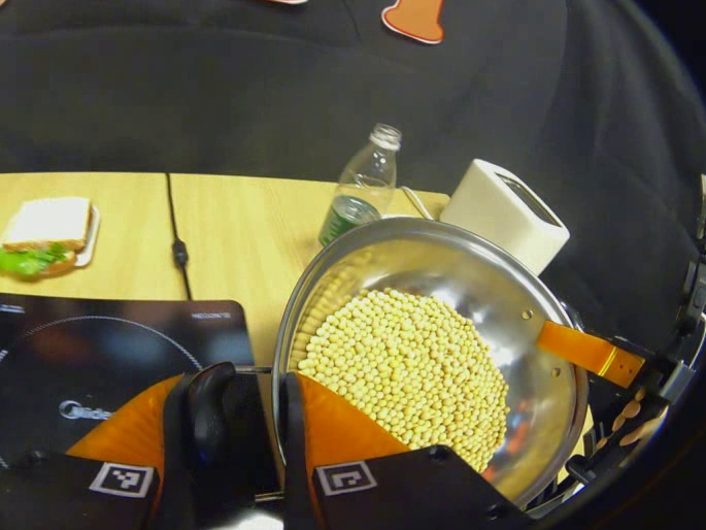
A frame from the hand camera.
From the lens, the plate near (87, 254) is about 30 cm away.
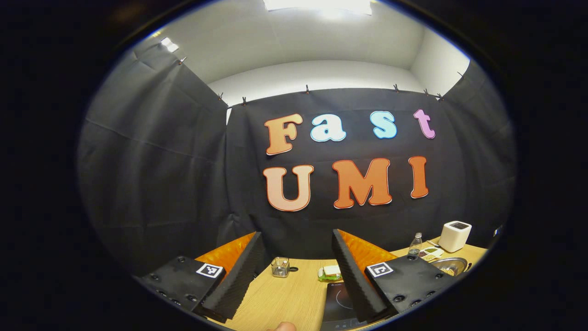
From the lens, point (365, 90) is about 94 cm away.
